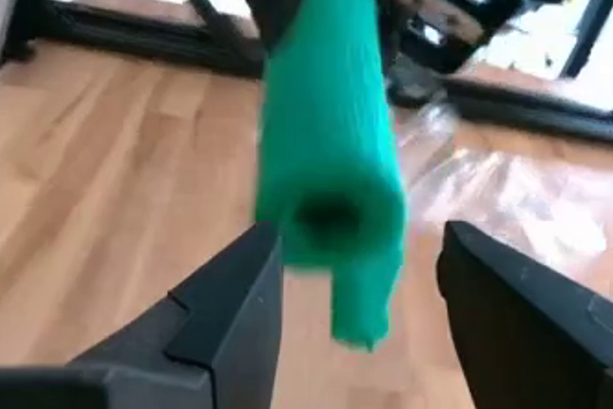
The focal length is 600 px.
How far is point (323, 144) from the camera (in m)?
0.133
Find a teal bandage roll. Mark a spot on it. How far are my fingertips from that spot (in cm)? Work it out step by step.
Where the fingertips would meet: pixel (369, 242), depth ≈ 10.9 cm
Teal bandage roll: pixel (330, 183), depth ≈ 12.8 cm
Forward = object depth − fingertip depth = 12.8 − 10.9 = 1.9 cm
Right of the fingertips ≈ -0.7 cm
Down from the fingertips ≈ -0.9 cm
Total distance = √(forward² + right² + down²) = √(1.9² + (-0.7)² + (-0.9)²) = 2.2 cm
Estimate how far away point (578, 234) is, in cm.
52.2
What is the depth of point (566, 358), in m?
0.064
